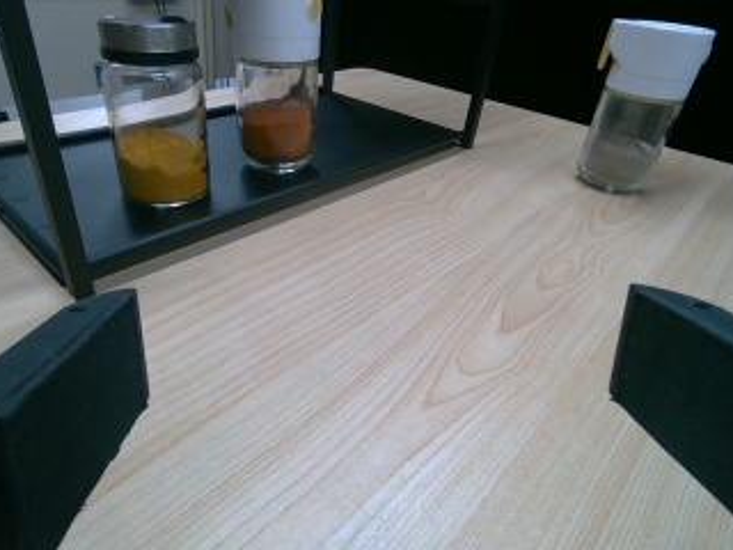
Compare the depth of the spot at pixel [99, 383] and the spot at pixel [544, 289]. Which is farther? the spot at pixel [544, 289]
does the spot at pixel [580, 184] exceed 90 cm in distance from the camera no
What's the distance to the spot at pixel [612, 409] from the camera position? 23.8 cm
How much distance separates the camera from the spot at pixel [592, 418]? 23.1 cm
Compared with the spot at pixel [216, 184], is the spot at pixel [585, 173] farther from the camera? yes
